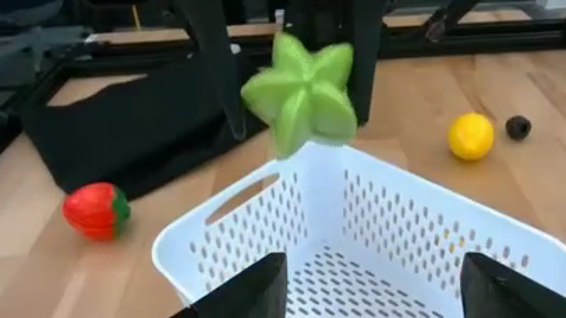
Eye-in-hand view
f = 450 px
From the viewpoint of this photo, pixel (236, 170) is 0.45 meters away.
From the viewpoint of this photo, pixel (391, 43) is 0.63 meters away.
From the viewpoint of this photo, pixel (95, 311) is 0.33 meters away.
